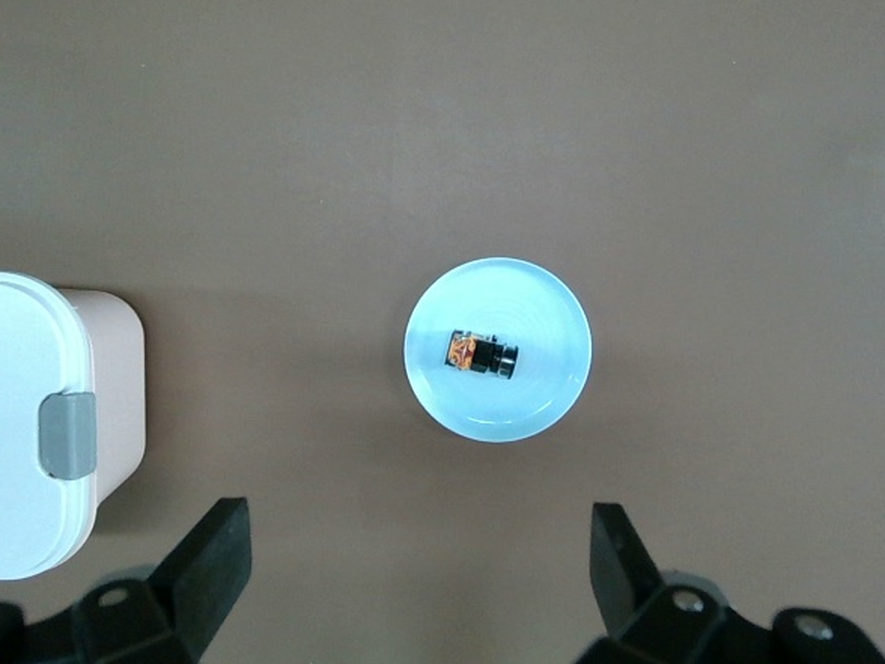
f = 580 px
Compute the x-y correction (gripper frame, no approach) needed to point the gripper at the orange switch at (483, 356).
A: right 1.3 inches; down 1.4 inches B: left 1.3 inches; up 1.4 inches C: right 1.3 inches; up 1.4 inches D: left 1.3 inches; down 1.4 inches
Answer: A
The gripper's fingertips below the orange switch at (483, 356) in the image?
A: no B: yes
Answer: B
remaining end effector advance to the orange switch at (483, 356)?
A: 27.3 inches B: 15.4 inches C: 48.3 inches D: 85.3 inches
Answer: B
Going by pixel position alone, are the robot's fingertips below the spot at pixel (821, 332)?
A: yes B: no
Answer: A
